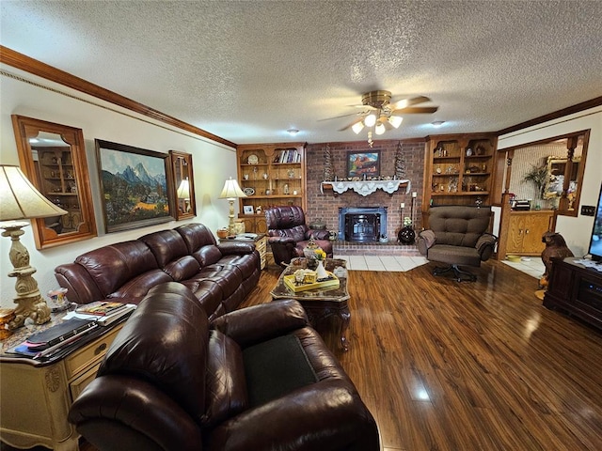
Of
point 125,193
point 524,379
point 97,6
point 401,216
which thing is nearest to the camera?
point 97,6

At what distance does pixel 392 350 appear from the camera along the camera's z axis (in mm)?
2195

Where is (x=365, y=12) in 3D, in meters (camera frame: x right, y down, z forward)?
(0.35, -1.16, 1.38)

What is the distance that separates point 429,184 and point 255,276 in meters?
4.04

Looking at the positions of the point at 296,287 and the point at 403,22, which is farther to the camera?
the point at 296,287

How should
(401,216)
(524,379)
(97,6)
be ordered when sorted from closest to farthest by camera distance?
(97,6) < (524,379) < (401,216)

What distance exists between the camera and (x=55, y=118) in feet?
6.52

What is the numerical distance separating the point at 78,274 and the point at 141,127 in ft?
5.89

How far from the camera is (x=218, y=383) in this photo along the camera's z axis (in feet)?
3.63

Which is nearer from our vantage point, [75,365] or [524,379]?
[75,365]

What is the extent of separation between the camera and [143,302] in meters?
1.19

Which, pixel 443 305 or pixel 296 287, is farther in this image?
pixel 443 305

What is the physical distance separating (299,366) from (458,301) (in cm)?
262

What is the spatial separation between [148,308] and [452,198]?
589 cm

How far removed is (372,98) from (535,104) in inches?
88.8

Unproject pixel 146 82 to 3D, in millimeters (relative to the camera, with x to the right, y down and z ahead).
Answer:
(-1363, -1263, 2232)

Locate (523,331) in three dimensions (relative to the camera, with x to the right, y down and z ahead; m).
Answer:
(2.15, 1.02, 2.45)

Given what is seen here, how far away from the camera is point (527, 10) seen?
1388mm

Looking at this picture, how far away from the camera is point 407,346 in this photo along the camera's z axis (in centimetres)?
226

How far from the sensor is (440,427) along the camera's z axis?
1505 mm

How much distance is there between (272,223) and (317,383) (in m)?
3.67

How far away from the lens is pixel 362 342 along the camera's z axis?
7.61ft

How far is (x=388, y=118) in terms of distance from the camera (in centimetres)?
279
